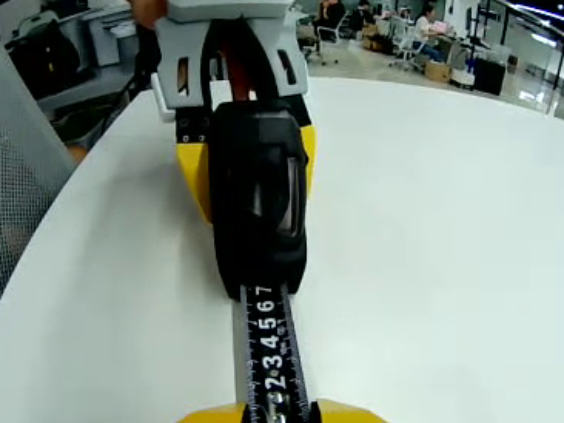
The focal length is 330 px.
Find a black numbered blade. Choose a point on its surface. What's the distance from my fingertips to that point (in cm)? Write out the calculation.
Where the fingertips would meet: pixel (281, 399), depth ≈ 12.5 cm
Black numbered blade: pixel (278, 391), depth ≈ 11.9 cm
Ahead = object depth − fingertip depth = 11.9 − 12.5 = -0.6 cm
Right of the fingertips ≈ -0.2 cm
Down from the fingertips ≈ -0.7 cm
Total distance = √(ahead² + right² + down²) = √((-0.6)² + (-0.2)² + (-0.7)²) = 0.9 cm
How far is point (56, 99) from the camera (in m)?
0.86
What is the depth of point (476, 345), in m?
0.15
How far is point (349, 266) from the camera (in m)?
0.19
